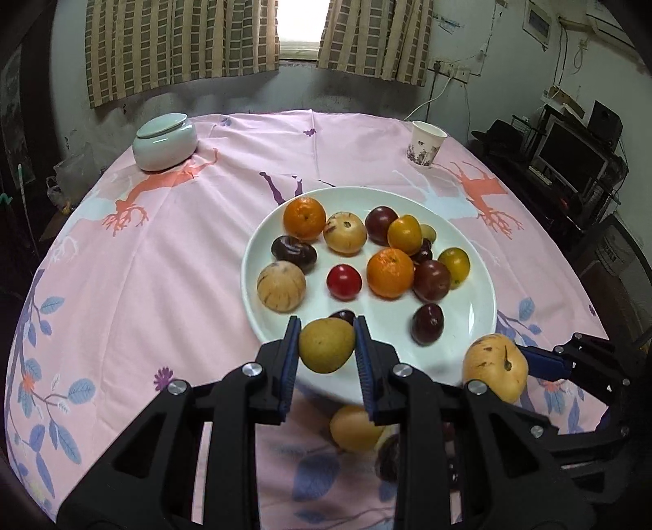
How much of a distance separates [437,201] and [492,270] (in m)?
0.149

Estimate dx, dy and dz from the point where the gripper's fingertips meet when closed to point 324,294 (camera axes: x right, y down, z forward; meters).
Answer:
(-0.002, -0.001, 0.106)

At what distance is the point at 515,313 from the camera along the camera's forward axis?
24.1cm

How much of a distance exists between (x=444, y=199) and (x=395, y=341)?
0.910 feet

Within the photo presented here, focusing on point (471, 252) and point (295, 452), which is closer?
point (295, 452)

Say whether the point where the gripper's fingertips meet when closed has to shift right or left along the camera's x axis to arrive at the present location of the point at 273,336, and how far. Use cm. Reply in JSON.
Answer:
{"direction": "left", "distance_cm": 4.1}

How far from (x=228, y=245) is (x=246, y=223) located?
0.042 m

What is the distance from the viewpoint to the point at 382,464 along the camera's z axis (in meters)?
0.128

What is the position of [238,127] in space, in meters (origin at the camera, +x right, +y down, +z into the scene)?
(-0.203, -0.303, 0.498)

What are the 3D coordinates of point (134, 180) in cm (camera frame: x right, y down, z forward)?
(-36.0, -14.7, 35.2)

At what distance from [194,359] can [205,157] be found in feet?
1.245

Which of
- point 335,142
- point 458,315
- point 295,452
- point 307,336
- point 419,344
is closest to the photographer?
point 307,336

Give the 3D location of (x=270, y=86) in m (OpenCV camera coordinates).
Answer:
(-0.240, -0.739, 0.874)

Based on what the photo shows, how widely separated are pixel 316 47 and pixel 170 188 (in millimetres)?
923

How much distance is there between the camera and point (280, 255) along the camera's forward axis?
0.229m

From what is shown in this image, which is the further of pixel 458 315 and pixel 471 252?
pixel 471 252

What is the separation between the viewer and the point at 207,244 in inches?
10.52

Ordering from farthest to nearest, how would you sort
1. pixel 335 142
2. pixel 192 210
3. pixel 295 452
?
pixel 335 142 > pixel 192 210 > pixel 295 452

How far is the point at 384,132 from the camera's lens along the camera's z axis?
1.788 feet

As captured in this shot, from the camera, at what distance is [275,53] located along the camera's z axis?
74.6cm

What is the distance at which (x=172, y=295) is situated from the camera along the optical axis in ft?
0.717

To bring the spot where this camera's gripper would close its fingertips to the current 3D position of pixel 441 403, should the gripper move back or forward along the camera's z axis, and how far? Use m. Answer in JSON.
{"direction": "back", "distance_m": 0.066}

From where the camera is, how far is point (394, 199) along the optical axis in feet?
1.025

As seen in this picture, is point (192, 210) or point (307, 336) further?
point (192, 210)

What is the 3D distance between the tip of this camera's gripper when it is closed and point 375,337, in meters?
0.098

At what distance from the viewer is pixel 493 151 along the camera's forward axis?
0.972m

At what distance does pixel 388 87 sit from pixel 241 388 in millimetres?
1233
